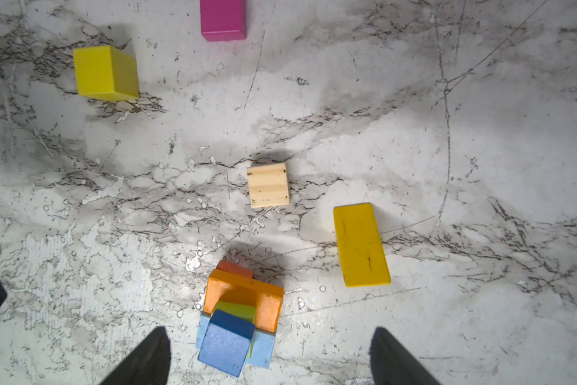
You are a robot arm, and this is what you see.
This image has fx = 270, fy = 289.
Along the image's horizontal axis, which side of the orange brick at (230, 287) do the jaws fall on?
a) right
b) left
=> a)
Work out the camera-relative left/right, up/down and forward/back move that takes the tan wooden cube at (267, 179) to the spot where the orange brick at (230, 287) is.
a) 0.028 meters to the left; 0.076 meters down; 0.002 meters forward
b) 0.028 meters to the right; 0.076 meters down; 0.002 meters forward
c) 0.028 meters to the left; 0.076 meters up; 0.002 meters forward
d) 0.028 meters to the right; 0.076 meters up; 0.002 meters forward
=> a)
